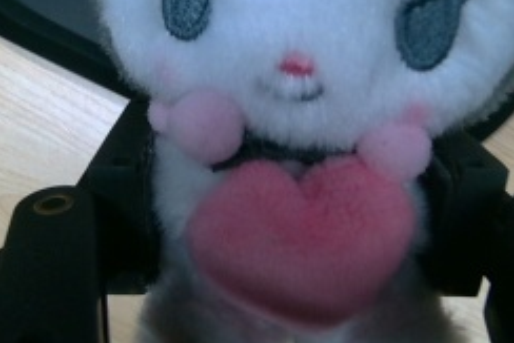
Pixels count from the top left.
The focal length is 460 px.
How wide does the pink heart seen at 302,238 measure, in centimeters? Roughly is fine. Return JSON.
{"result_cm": 3}

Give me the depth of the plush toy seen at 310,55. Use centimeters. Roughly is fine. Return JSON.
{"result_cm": 6}

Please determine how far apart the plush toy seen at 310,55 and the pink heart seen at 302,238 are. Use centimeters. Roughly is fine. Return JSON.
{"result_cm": 3}

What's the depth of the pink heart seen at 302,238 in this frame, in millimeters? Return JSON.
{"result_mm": 66}

